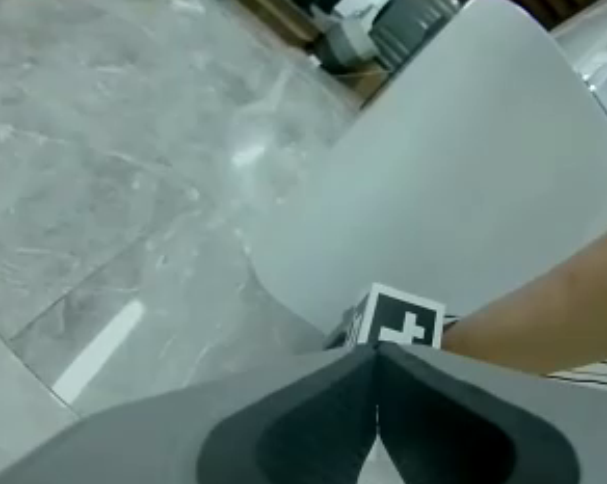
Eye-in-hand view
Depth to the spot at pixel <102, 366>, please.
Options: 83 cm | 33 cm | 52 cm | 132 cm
33 cm

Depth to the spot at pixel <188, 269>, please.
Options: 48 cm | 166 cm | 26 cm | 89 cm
48 cm

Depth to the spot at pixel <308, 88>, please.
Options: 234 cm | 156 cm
156 cm

